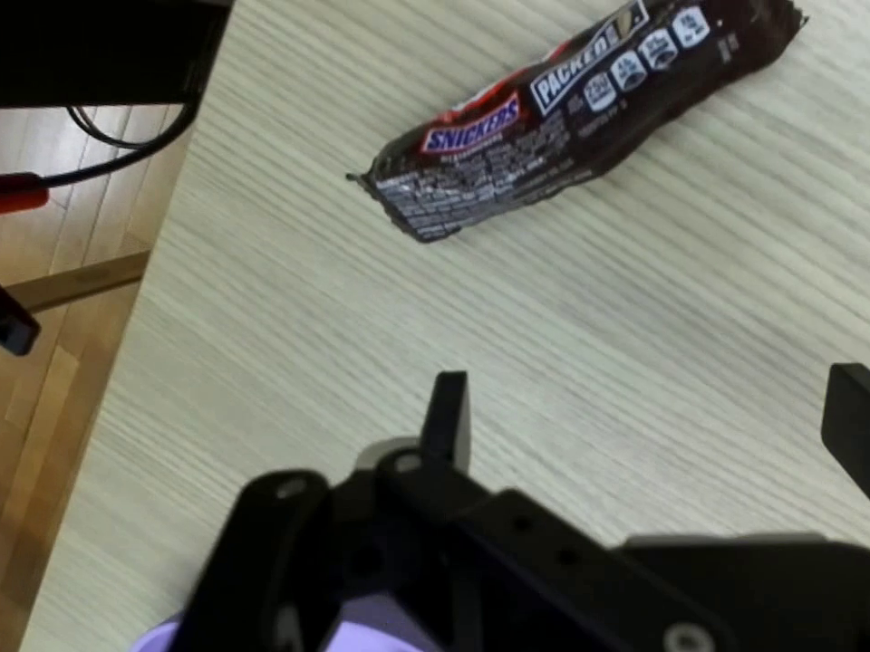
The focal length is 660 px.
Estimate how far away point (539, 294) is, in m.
0.22
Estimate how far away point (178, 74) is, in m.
0.48
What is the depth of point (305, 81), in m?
0.22
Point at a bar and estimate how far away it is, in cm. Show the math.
Position in the image: (572, 109)
Edge pixels: (551, 53), (617, 165)
Size in pixels = sqrt((617 - 551)**2 + (165 - 53)**2) = 130 px
Real size ~ 3.6 cm
Distance = focal length * real size / size in pixels = 660 * 3.6 / 130 = 18.3 cm
